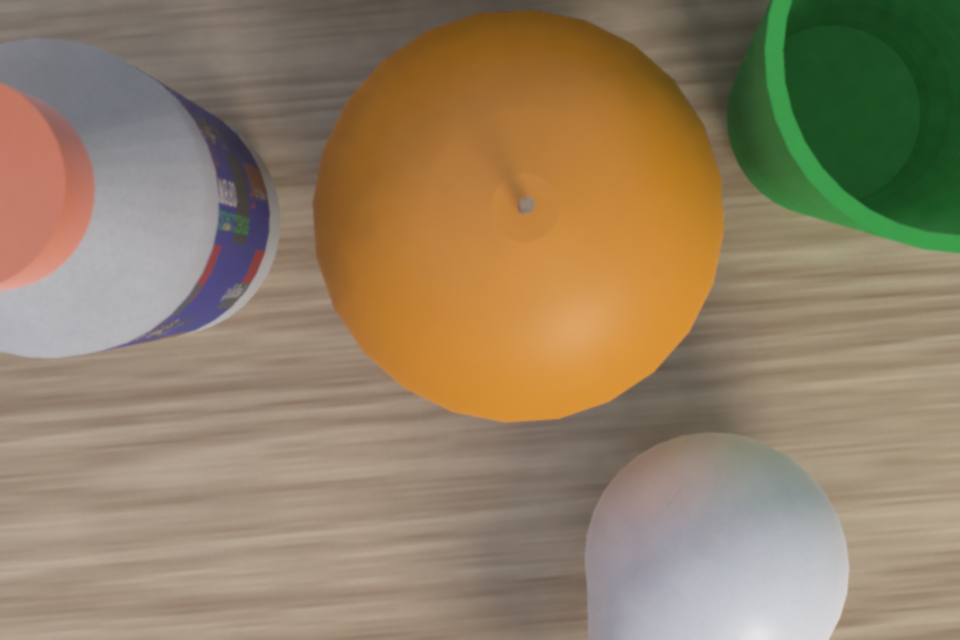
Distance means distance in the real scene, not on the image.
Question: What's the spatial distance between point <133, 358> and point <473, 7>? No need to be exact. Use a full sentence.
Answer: Point <473, 7> lies at a distance from point <133, 358> of about 112 mm.

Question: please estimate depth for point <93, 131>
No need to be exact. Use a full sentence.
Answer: The z-distance from the camera to point <93, 131> is 187 mm.

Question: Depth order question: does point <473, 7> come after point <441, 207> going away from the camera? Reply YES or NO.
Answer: YES

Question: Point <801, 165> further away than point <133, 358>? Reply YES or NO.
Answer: NO

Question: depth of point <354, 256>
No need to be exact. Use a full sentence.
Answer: The distance from the camera to point <354, 256> is 221 mm.

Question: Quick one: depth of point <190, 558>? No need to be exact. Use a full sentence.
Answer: The distance from the camera to point <190, 558> is 285 mm.

